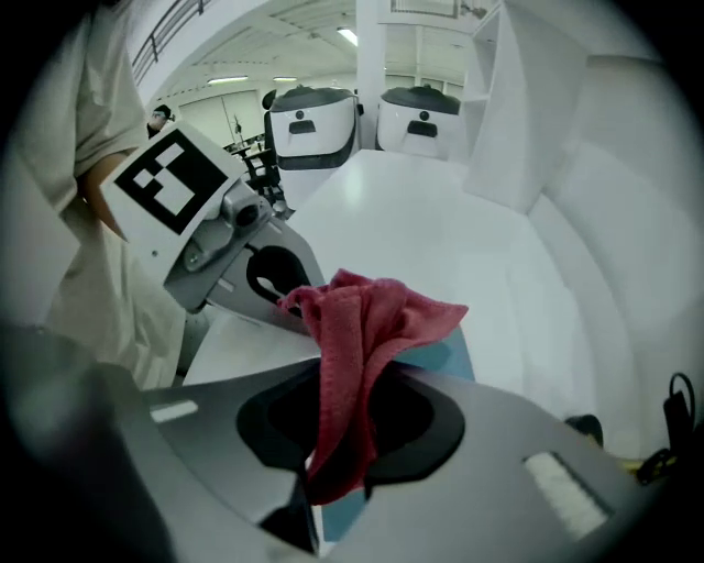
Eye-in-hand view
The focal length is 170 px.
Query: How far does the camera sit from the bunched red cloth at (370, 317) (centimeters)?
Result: About 9 cm from the camera.
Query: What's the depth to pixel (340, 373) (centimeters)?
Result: Roughly 8 cm.
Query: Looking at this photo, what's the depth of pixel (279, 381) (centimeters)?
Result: Estimated at 6 cm.
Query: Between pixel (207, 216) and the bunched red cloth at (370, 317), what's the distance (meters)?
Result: That's roughly 0.12 m.
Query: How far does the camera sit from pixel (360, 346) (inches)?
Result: Around 4 in.
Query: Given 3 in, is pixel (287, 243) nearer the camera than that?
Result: No
